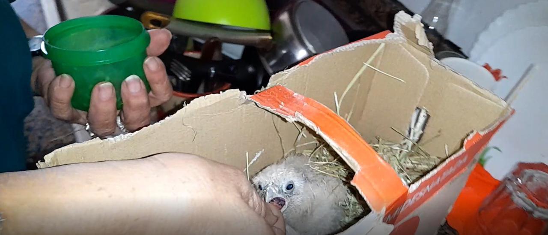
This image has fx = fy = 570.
- Report the depth value at pixel (106,152). Report lengths in inches. No need to be exact.
= 18
- Judging by depth only, is pixel (439,87) nearer to the viewer than the torn cardboard flap at (338,143)? Write 1 for yes and 0 for no.
= 0
- Who is nearer to the camera, the green plastic container at (97,52) or pixel (176,167)?
= pixel (176,167)
- At what distance from the camera does pixel (0,90) appear (inches)? No need to be exact.
= 24
- Between the torn cardboard flap at (338,143) and the green plastic container at (97,52), what's the distance (inches)? No need to be exact.
= 9
- If you stretched a string from pixel (176,167) straight to pixel (439,87), how long would it be (inches)? No need to be exact.
= 13
- I need the actual distance from pixel (106,152) to pixel (0,90), not the on-screen one. Report lengths in inches. No need to be exact.
= 9
